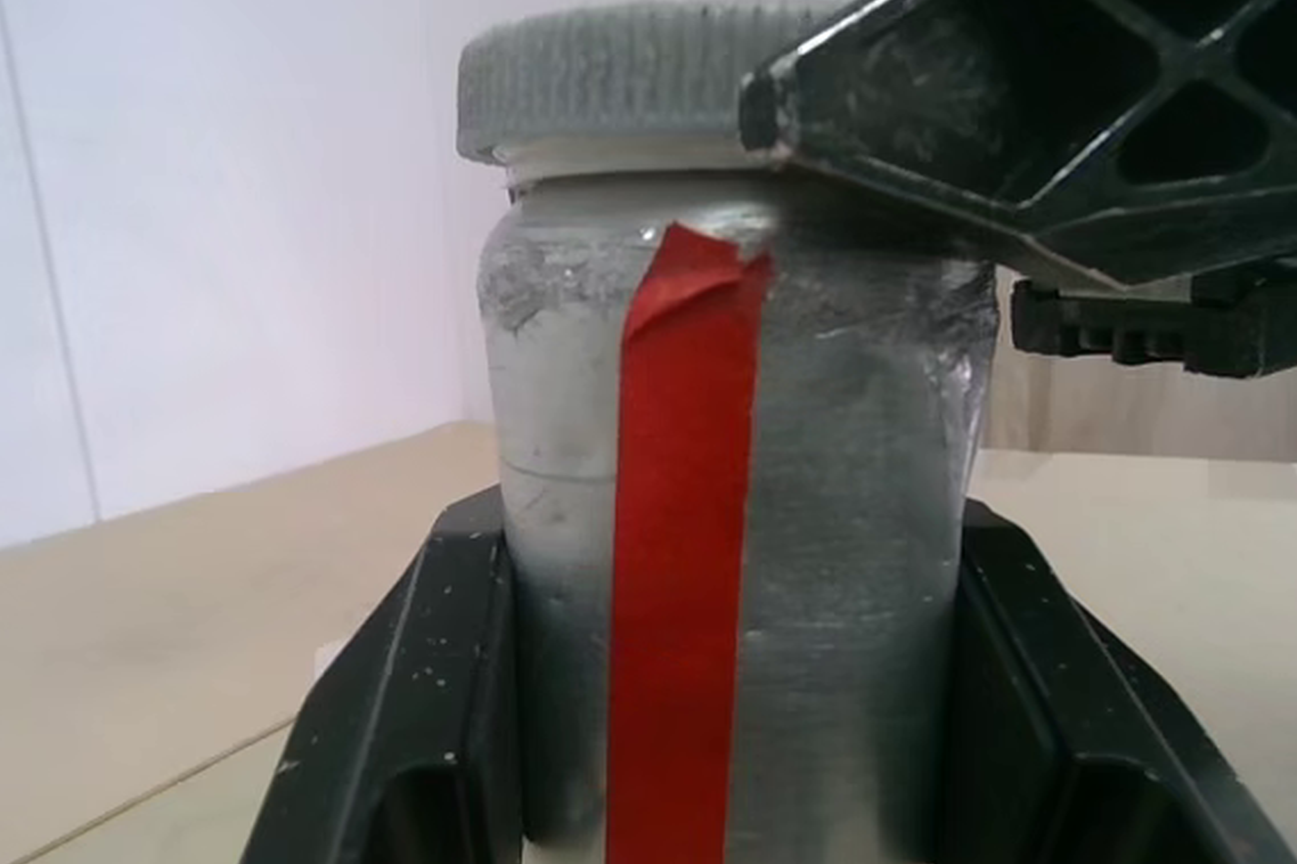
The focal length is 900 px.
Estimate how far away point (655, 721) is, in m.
0.066
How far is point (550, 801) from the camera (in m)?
0.077
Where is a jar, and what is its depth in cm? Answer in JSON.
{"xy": [730, 593], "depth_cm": 6.4}
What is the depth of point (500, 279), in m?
0.068
